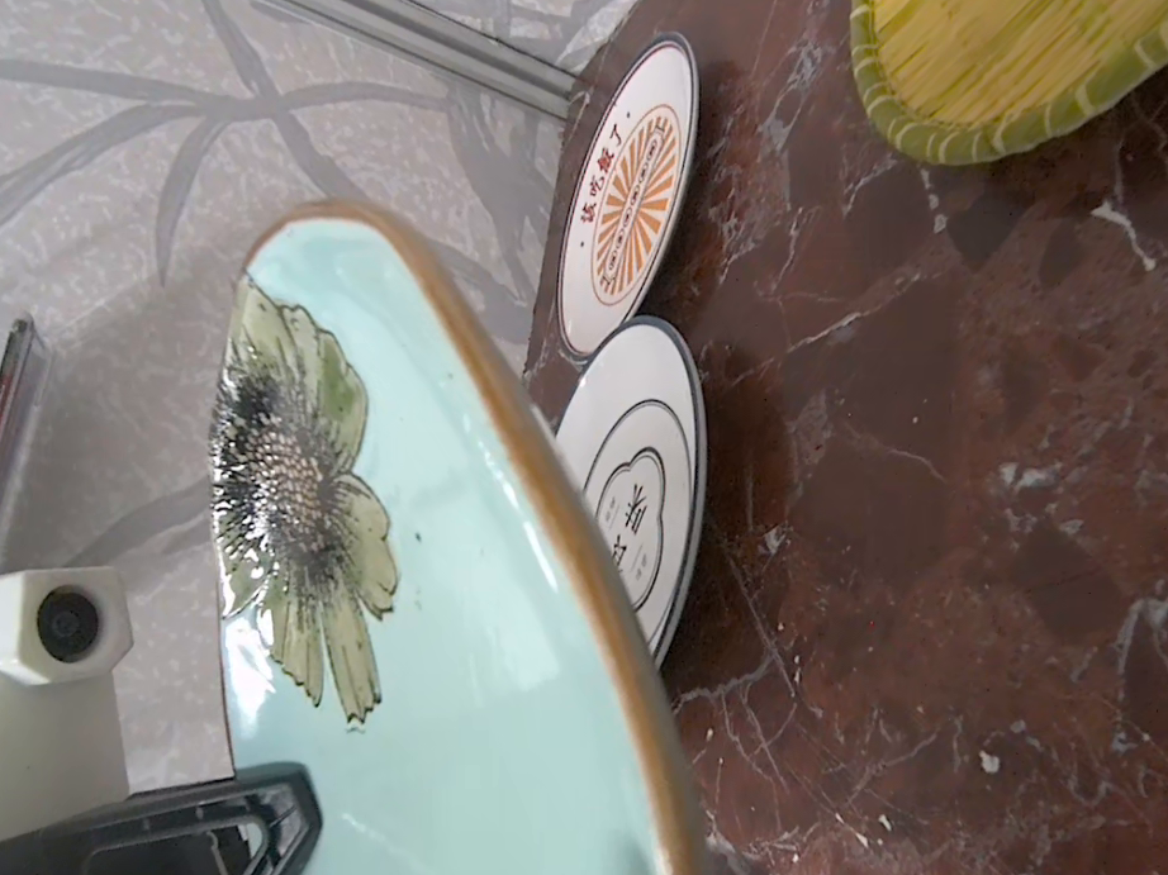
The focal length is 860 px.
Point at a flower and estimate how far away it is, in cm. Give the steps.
Pixel: (302, 523)
Edges: (281, 304), (321, 704)
Span in pixels = √((321 - 281)² + (704 - 304)²) = 402 px
Actual span ≈ 8.7 cm
Depth = focal length × actual span / span in pixels = 860 × 8.7 / 402 = 18.6 cm
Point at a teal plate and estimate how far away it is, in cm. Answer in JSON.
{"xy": [437, 661], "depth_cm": 15.0}
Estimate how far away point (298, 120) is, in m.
0.693
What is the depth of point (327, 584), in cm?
18.4
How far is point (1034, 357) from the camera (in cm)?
23.7
